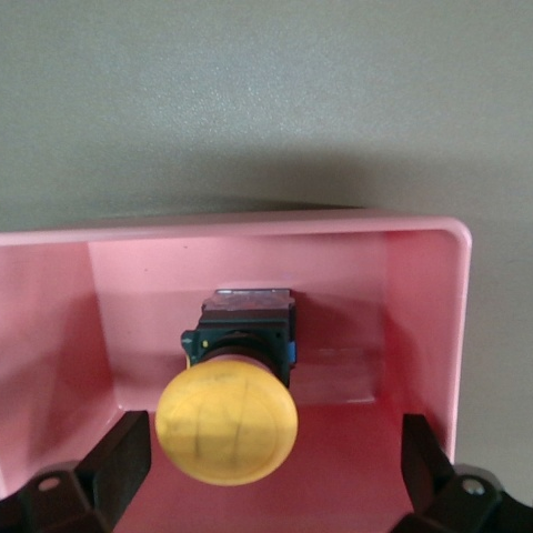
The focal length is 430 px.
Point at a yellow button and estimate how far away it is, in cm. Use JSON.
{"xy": [228, 416], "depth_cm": 11.2}
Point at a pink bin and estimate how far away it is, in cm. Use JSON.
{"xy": [69, 319], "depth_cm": 16.4}
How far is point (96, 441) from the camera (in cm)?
18.1
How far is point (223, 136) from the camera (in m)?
0.173
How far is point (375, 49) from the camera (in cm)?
16.6
